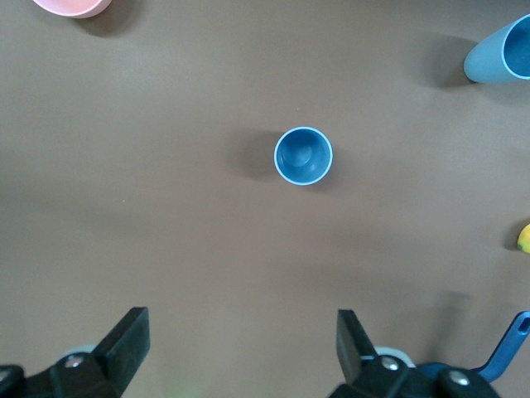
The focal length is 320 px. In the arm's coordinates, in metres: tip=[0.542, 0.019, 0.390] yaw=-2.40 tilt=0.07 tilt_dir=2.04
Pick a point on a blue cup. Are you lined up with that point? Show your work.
Blue cup: at (302, 152)
Where the gripper would land: (262, 194)
Gap right in the image ≈ 0.067 m
Gap up in the image ≈ 0.070 m
Image right, in the arm's axes = (cos(yaw), sin(yaw)) = (cos(-2.40), sin(-2.40)) = (-0.737, -0.675)
Image up, in the arm's axes = (-sin(yaw), cos(yaw)) = (0.675, -0.737)
Move = gap right · image right + gap up · image up = 0.067 · (-0.737, -0.675) + 0.070 · (0.675, -0.737) = (-0.002, -0.097) m
Target = tip + move = (0.542, 0.019) + (-0.002, -0.097) = (0.540, -0.078) m
Length of the move = √((-0.002)² + (-0.097)²) = 0.097 m
Lined up (within 0.02 m)? 0.097 ≥ 0.02, so no
